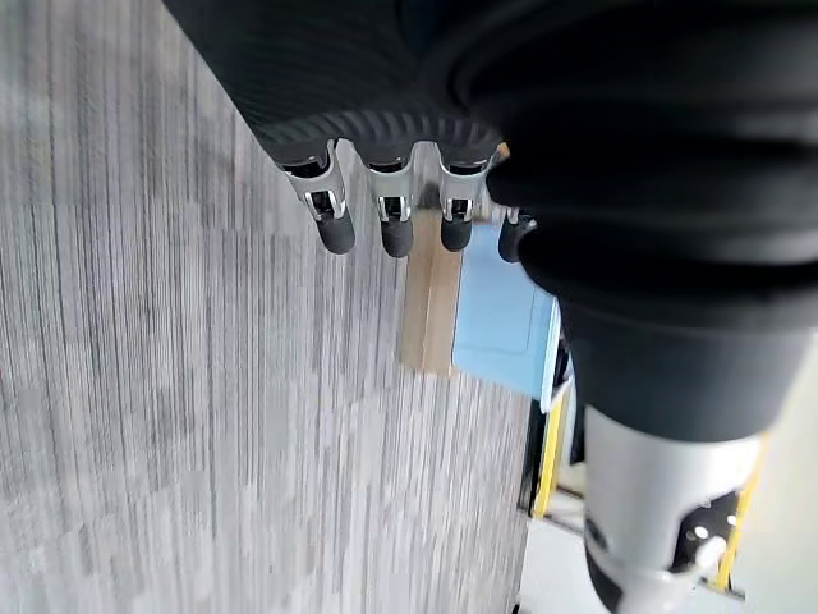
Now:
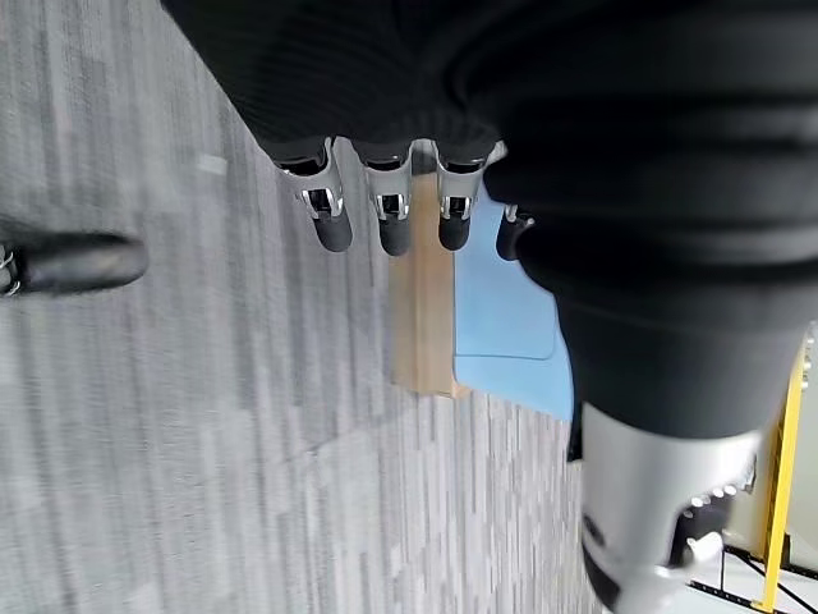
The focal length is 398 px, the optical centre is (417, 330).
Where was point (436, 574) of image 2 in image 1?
[411, 509]
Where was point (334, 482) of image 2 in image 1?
[358, 430]
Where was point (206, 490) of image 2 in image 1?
[288, 426]
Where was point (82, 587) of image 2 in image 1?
[217, 483]
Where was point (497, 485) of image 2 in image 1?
[459, 447]
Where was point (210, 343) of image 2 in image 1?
[300, 324]
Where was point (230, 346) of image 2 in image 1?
[311, 327]
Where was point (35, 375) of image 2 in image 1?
[210, 340]
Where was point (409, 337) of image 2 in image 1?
[418, 328]
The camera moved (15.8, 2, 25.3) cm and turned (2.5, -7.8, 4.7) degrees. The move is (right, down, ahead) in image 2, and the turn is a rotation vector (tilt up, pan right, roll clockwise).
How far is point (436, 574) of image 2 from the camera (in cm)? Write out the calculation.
In image 1: (411, 509)
Lens distortion: small
Without the rotation = (411, 509) rotated by (-2.5, 7.8, -4.7) degrees = (482, 530)
Disparity in x = 482 - 436 = 46 px
Pixels from centre = 482 - 417 = 65 px
Depth = (focal length · move right - pixels from centre · move ahead) / disparity = (398 · 15.8 - 65 · 25.3) / 46 = (6288.4 - 1644.5) / 46 = 4643.9 / 46 = 101.0 cm
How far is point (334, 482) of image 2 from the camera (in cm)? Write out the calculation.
In image 1: (358, 430)
Lens distortion: small
Without the rotation = (358, 430) rotated by (-2.5, 7.8, -4.7) degrees = (421, 450)
Disparity in x = 421 - 334 = 87 px
Pixels from centre = 421 - 417 = 4 px
Depth = (focal length · move right - pixels from centre · move ahead) / disparity = (398 · 15.8 - 4 · 25.3) / 87 = (6288.4 - 101.2) / 87 = 6187.2 / 87 = 71.1 cm
